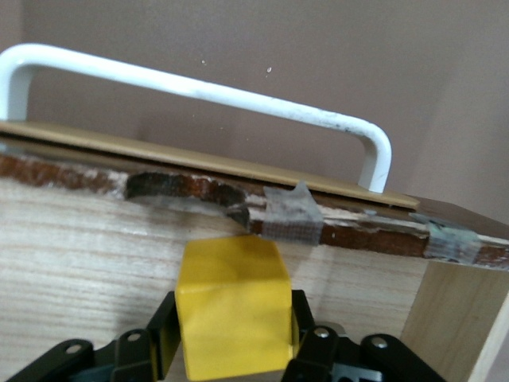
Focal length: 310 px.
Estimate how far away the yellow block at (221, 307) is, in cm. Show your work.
Physical span ≈ 5.0 cm
Edges: (177, 313), (291, 299)
Span in the image = √((291 - 177)² + (313 - 299)²) = 115 px
Distance = focal length × physical span / span in the image = 310 × 5.0 / 115 = 13.5 cm
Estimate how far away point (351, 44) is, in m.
0.261
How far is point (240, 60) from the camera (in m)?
0.256
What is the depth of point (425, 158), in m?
0.303
